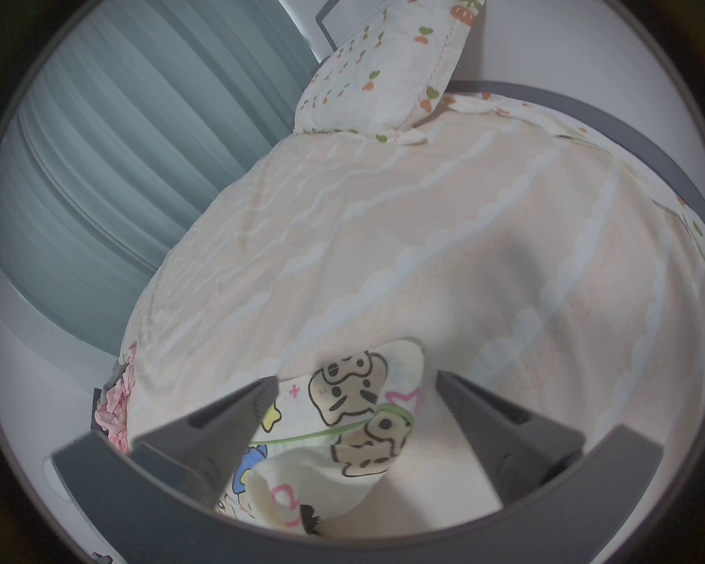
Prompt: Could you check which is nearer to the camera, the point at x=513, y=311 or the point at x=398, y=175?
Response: the point at x=513, y=311

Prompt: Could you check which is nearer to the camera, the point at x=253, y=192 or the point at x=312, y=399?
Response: the point at x=312, y=399

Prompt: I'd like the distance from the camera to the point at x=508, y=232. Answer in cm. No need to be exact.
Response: 11 cm

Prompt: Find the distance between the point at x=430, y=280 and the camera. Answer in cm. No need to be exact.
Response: 11 cm

